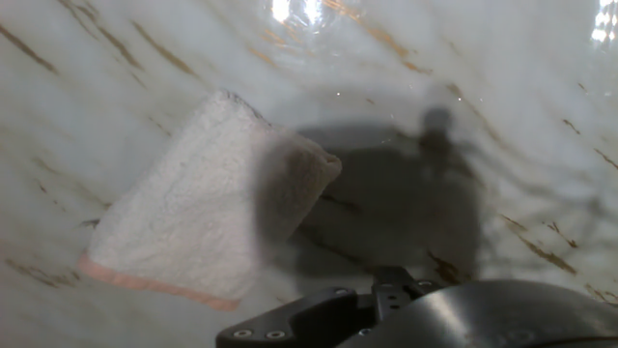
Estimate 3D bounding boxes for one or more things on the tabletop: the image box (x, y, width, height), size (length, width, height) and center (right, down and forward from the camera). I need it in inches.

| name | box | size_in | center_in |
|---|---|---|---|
| white cloth | [79, 91, 262, 212] | [7.5, 5.4, 3.2] | [-3.2, 1.1, 15.2] |

